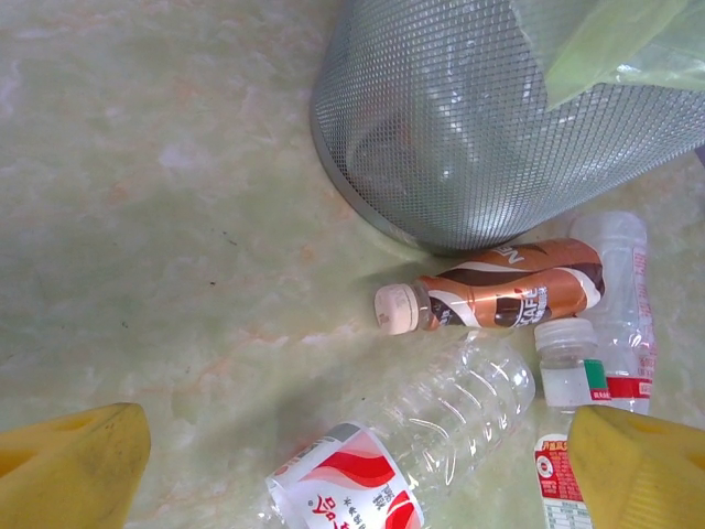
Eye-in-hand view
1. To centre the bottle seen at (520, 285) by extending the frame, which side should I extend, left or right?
right
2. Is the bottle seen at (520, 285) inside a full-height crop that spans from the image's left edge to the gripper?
no
